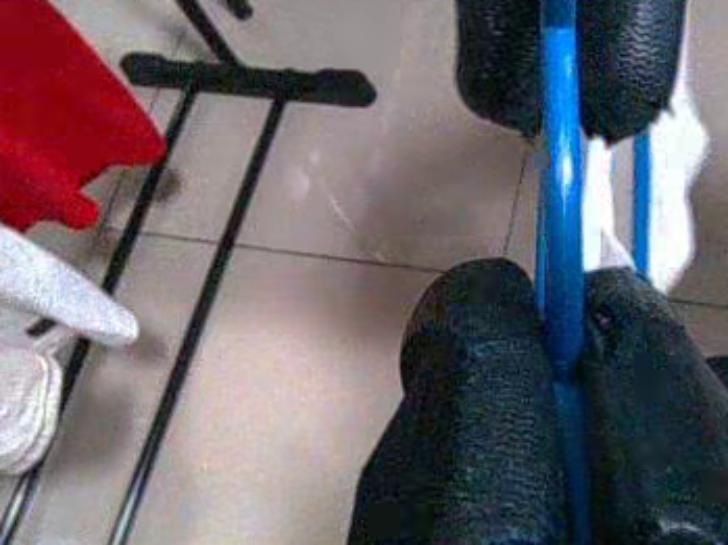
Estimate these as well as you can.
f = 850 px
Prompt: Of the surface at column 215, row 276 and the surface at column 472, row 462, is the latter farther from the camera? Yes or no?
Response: No

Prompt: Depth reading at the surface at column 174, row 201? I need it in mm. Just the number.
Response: 1077

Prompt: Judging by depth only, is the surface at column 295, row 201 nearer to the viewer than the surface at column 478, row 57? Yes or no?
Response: No

